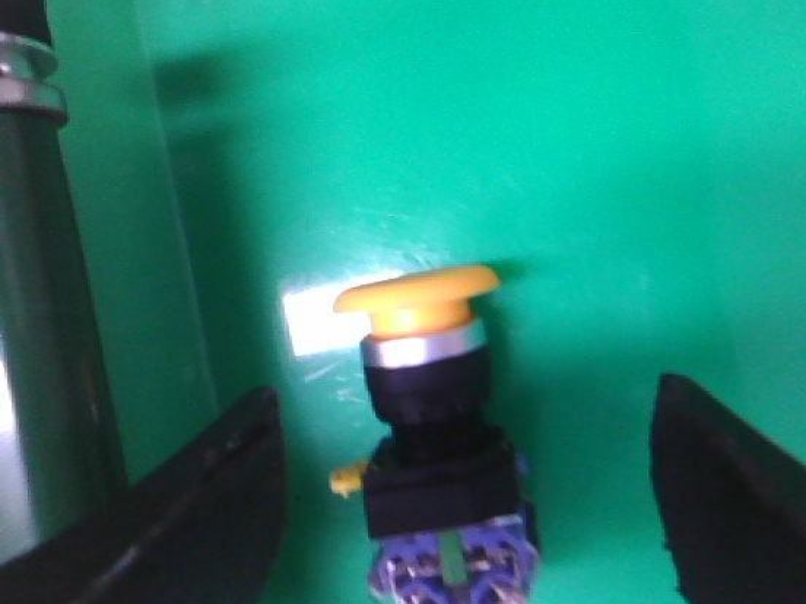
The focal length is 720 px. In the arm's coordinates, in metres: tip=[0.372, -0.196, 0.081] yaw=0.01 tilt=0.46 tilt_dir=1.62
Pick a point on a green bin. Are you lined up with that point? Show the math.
Green bin: pixel (657, 127)
Spot straight below the gripper: (484, 405)
Gap right in the picture: about 0.047 m
Gap up in the picture: about 0.068 m
Picture right, in the arm's axes = (cos(yaw), sin(yaw)) = (cos(0.01), sin(0.01)) = (1.000, 0.010)
Picture up, in the arm's axes = (-sin(yaw), cos(yaw)) = (-0.010, 1.000)
Move = gap right * picture right + gap up * picture up = 0.047 * (1.000, 0.010) + 0.068 * (-0.010, 1.000) = (0.046, 0.068) m
Target = tip + move = (0.372, -0.196) + (0.046, 0.068) = (0.418, -0.128) m
Distance to move = sqrt(0.046^2 + 0.068^2) = 0.082 m
Lined up (within 0.02 m)? 0.082 >= 0.02, so no
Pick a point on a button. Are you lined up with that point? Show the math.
Button: pixel (434, 404)
Spot straight below the gripper: (484, 405)
Gap right in the picture: about -0.011 m
Gap up in the picture: about 0.001 m
Picture right, in the arm's axes = (cos(yaw), sin(yaw)) = (cos(0.01), sin(0.01)) = (1.000, 0.010)
Picture up, in the arm's axes = (-sin(yaw), cos(yaw)) = (-0.010, 1.000)
Move = gap right * picture right + gap up * picture up = -0.011 * (1.000, 0.010) + 0.001 * (-0.010, 1.000) = (-0.011, 0.001) m
Target = tip + move = (0.372, -0.196) + (-0.011, 0.001) = (0.361, -0.195) m
Distance to move = sqrt((-0.011)^2 + 0.001^2) = 0.011 m
Lined up (within 0.02 m)? 0.011 < 0.02, so yes
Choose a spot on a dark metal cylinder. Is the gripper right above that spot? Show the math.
Dark metal cylinder: pixel (37, 273)
Spot straight below the gripper: (484, 405)
Gap right in the picture: about -0.077 m
Gap up in the picture: about 0.030 m
Picture right, in the arm's axes = (cos(yaw), sin(yaw)) = (cos(0.01), sin(0.01)) = (1.000, 0.010)
Picture up, in the arm's axes = (-sin(yaw), cos(yaw)) = (-0.010, 1.000)
Move = gap right * picture right + gap up * picture up = -0.077 * (1.000, 0.010) + 0.030 * (-0.010, 1.000) = (-0.077, 0.029) m
Target = tip + move = (0.372, -0.196) + (-0.077, 0.029) = (0.295, -0.167) m
Distance to move = sqrt((-0.077)^2 + 0.029^2) = 0.082 m
Lined up (within 0.02 m)? 0.082 >= 0.02, so no
